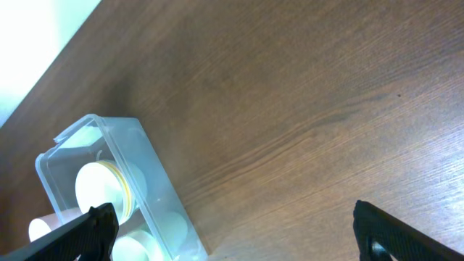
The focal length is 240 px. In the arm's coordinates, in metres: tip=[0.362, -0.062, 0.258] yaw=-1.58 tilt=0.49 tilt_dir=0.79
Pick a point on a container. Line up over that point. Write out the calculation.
Container: at (118, 151)
Going straight down, the gripper lands at: (296, 138)
Offset right in the image ≈ -0.250 m
Offset up in the image ≈ -0.023 m
Image right, in the arm's axes = (cos(yaw), sin(yaw)) = (cos(-1.58), sin(-1.58)) = (-0.009, -1.000)
Image up, in the arm's axes = (-sin(yaw), cos(yaw)) = (1.000, -0.009)
Move = offset right × image right + offset up × image up = -0.250 × (-0.009, -1.000) + (-0.023) × (1.000, -0.009) = (-0.021, 0.250) m
Target = tip + move = (0.362, -0.062) + (-0.021, 0.250) = (0.341, 0.188) m
Length of the move = √((-0.021)² + 0.250²) = 0.251 m
Lined up before moving (within 0.02 m)? 0.251 ≥ 0.02, so no
